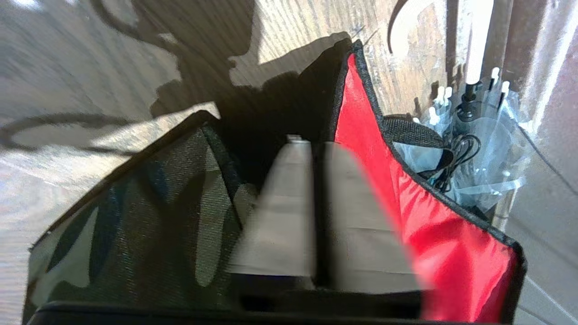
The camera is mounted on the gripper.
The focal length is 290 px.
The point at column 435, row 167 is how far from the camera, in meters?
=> About 0.367 meters.
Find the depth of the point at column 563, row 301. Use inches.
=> The depth is 22.3 inches.
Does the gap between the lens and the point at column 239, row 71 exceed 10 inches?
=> No
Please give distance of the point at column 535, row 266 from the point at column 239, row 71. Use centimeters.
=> Around 70.0 centimeters, point to point.
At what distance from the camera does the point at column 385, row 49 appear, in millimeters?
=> 261 millimeters or so.
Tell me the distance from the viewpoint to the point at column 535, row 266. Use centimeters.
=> 58.2 centimeters from the camera.
